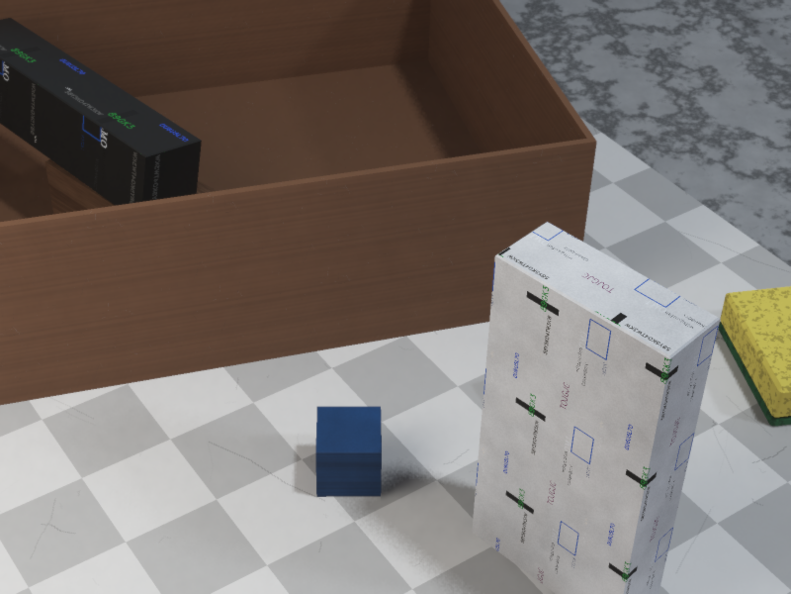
> Could you check if the spot at pixel (341, 499) is closer to the camera than 0.9 m? Write 1 for yes and 0 for no.
1
> For my depth test, please say which of the box at (586, 416) and the block at (348, 451) is the farther object.
The block
> For the log: distance between the spot at pixel (341, 499) and the block at (348, 451) in m?
0.034 m
> What's the distance to the spot at pixel (279, 10) from the camera position in m?
1.003 m
